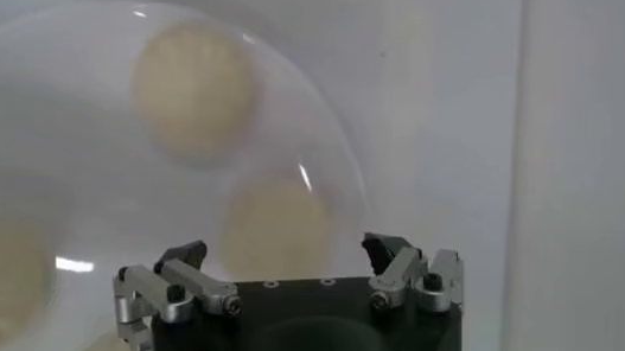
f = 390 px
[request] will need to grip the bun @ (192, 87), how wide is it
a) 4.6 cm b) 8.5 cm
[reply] b
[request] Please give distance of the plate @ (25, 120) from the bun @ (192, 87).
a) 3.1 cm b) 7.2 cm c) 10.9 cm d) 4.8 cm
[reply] c
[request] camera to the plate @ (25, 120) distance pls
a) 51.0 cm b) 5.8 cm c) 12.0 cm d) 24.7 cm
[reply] d
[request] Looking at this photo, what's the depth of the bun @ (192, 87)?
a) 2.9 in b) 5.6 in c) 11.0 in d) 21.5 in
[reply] c
